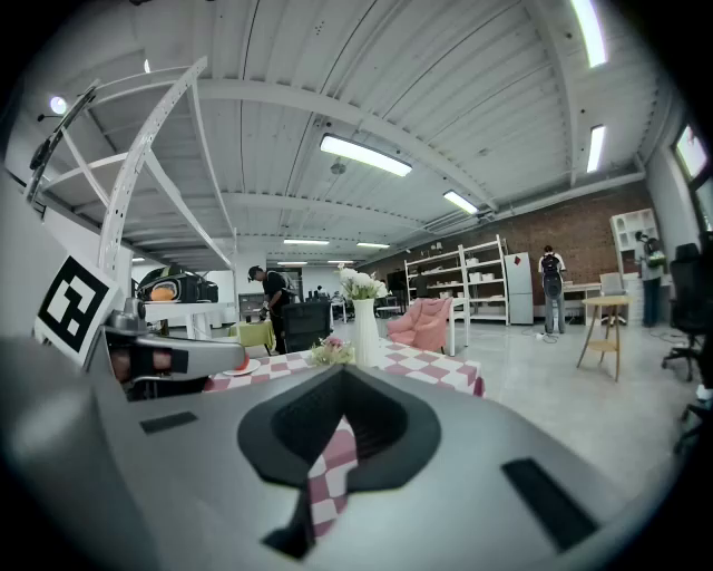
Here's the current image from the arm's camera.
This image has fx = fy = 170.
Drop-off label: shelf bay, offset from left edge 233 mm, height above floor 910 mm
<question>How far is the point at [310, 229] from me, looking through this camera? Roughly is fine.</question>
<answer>That's 14 feet.</answer>
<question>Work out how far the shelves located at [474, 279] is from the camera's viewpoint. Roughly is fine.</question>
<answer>Somewhere near 12 feet.</answer>
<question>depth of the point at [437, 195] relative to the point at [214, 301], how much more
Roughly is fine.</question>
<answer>I'd say 5 feet.</answer>
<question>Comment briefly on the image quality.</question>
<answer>Strong fisheye distortion with dark corners</answer>
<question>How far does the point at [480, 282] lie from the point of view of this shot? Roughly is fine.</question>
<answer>I'd say 11 feet.</answer>
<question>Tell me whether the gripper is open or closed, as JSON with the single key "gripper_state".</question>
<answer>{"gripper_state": "open"}</answer>
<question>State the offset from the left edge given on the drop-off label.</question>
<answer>233 mm</answer>
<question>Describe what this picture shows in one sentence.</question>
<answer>A wide fisheye view from a gripper shows a large workshop-like room with a checkered tablecloth, a white vase of flowers, a pink armchair, shelves and several people in the background.</answer>
